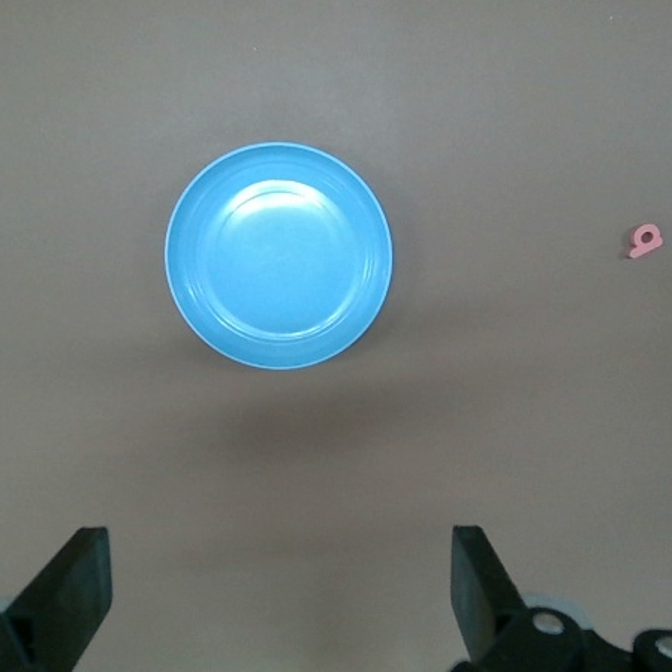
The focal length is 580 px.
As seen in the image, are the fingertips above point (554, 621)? Yes.
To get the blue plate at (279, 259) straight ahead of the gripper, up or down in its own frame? It's up.
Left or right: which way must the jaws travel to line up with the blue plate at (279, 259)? That's left.
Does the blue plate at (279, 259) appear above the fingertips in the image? Yes.
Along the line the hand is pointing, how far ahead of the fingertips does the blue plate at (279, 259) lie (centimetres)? Approximately 36.3 centimetres.
